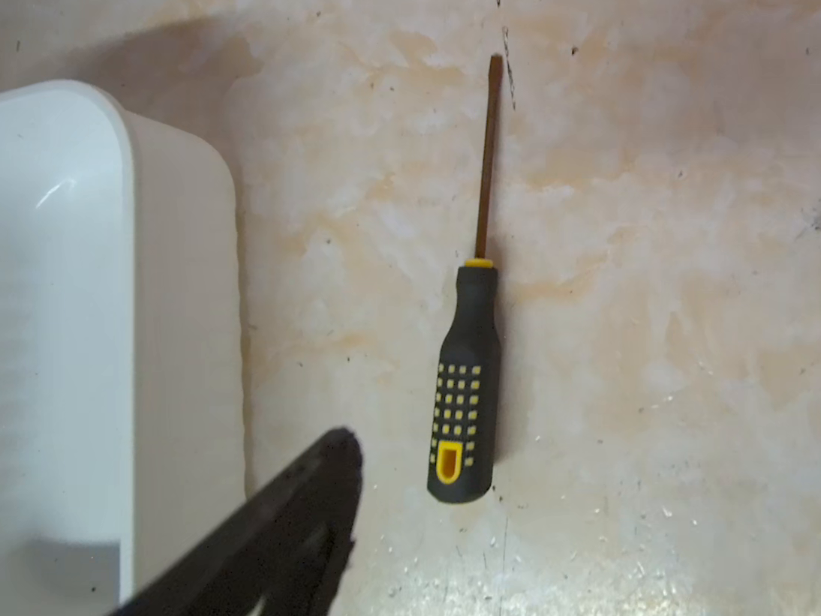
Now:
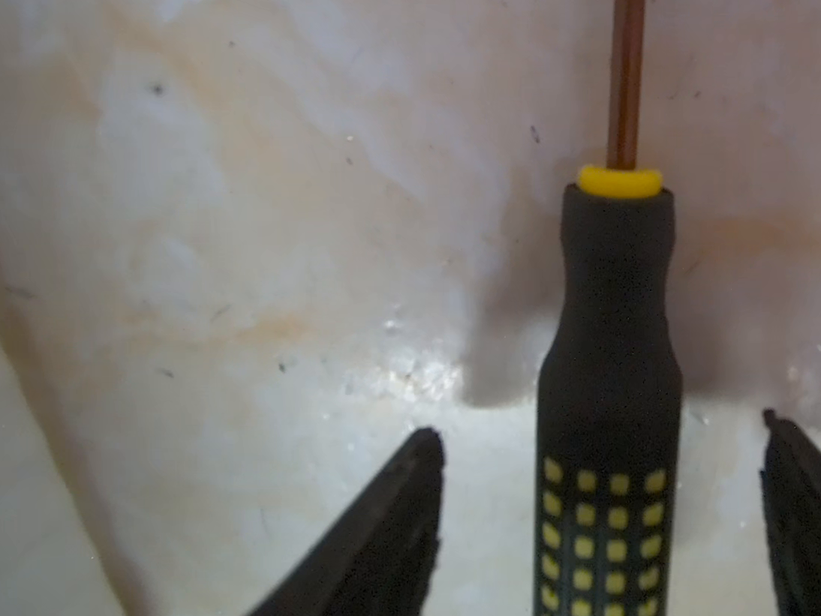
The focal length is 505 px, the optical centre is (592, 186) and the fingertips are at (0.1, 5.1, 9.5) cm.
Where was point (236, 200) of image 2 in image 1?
[345, 284]
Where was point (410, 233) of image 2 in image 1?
[408, 294]
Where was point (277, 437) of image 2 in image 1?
[338, 397]
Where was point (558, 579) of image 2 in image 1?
[438, 416]
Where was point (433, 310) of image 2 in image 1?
[413, 328]
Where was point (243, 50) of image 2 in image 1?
[361, 227]
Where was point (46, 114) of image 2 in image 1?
[287, 252]
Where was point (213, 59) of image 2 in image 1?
[350, 230]
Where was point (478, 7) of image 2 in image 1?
[441, 209]
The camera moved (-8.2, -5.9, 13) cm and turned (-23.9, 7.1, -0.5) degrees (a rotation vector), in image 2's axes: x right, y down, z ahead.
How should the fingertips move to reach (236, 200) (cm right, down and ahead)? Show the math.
Same point in image 1: (345, 284)
Lens distortion: small, but non-square pixels can throw off triangulation
Depth by eye ≈ 9.4 cm
Right of the camera = (x − centre x) × depth / focal length = (236 − 592) × 9.4 / 505 = -6.6 cm
Down from the camera = (y − centre y) × depth / focal length = (200 − 186) × 9.4 / 505 = 0.3 cm
From the fingertips = (right, down, depth) − fingertips = (-6.6, 0.3, 9.4) − (0.1, 5.1, 9.5) = (-6.7, -4.8, -0.1) cm
Would the fingertips close on that exact spot? no
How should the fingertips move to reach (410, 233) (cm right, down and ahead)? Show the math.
Same point in image 1: (408, 294)
Lens distortion: small, but non-square pixels can throw off triangulation
Depth by eye ≈ 9.3 cm
Right of the camera = (x − centre x) × depth / focal length = (410 − 592) × 9.3 / 505 = -3.4 cm
Down from the camera = (y − centre y) × depth / focal length = (233 − 186) × 9.3 / 505 = 0.9 cm
From the fingertips = (right, down, depth) − fingertips = (-3.4, 0.9, 9.3) − (0.1, 5.1, 9.5) = (-3.5, -4.2, -0.2) cm
Would the fingertips close on that exact spot? no
